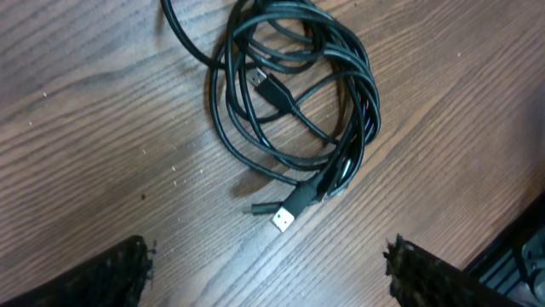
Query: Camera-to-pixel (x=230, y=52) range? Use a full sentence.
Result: Measured from the camera, pixel (x=230, y=52) is 16.7 centimetres away.
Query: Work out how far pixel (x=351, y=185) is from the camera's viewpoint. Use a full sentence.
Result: The scene depth at pixel (x=351, y=185) is 25.1 centimetres.
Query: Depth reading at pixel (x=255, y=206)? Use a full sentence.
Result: Pixel (x=255, y=206) lies at roughly 20.0 centimetres from the camera.
